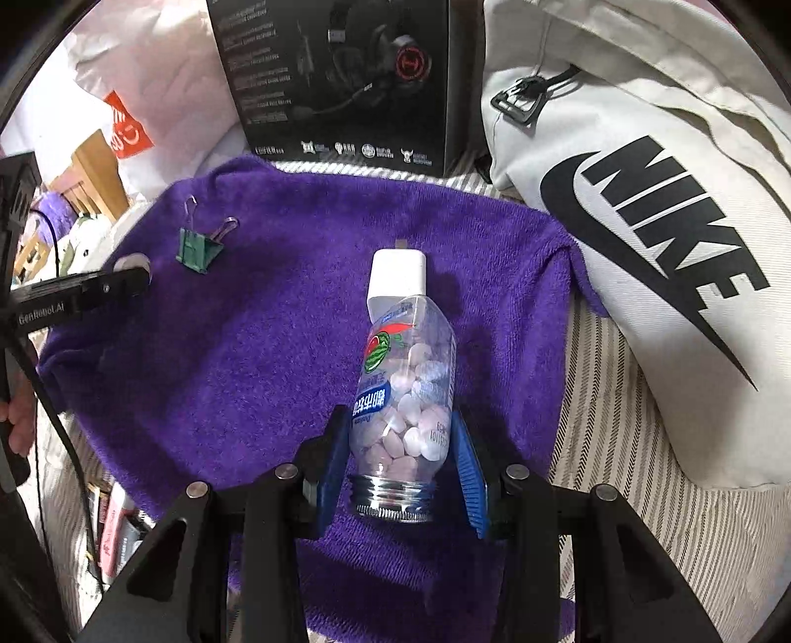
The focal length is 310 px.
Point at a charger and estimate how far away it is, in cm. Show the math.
Pixel: (397, 278)
Endpoints: (369, 285), (426, 285)
Size in pixels = 426 - 369 = 57 px
True size: about 2.6 cm
Distance from the camera = focal length * true size / size in pixels = 310 * 2.6 / 57 = 14.1 cm
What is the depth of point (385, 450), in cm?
9.5
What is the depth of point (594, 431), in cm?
12.4
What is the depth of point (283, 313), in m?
0.159
